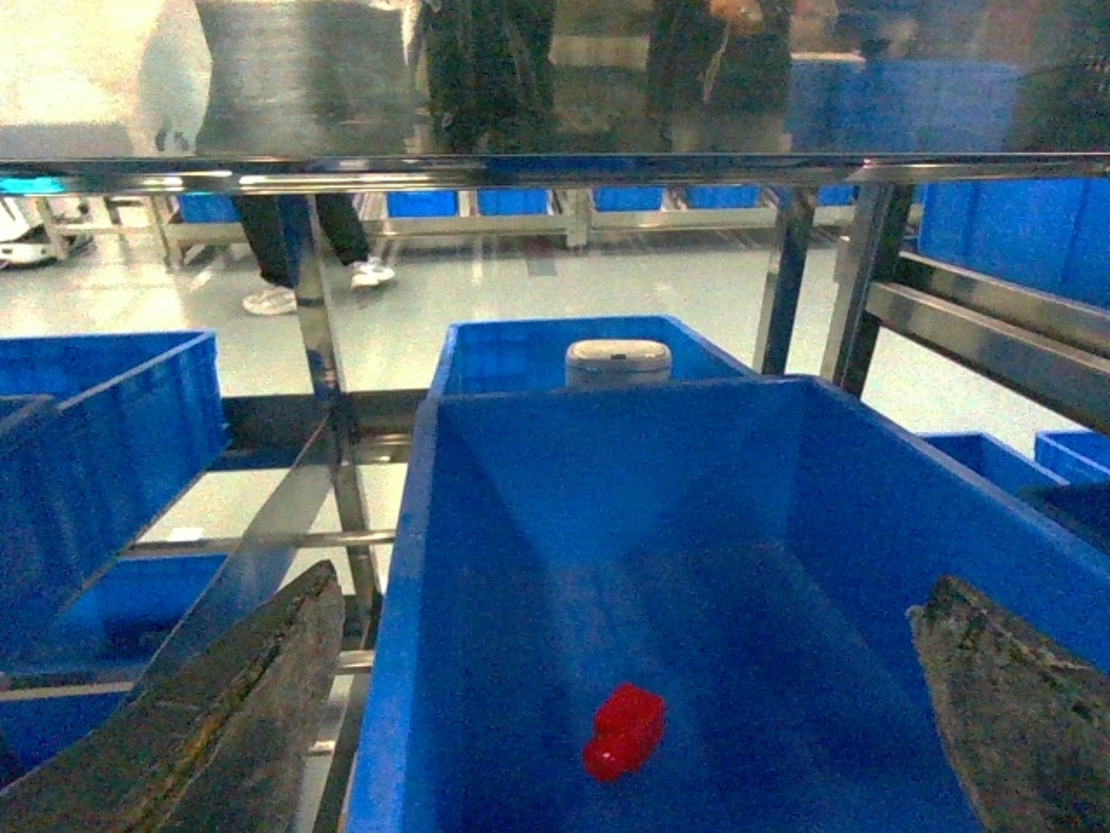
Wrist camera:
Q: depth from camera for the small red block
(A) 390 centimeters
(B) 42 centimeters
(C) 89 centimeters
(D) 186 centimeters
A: (B) 42 centimeters
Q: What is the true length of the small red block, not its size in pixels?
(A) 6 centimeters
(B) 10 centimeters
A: (A) 6 centimeters
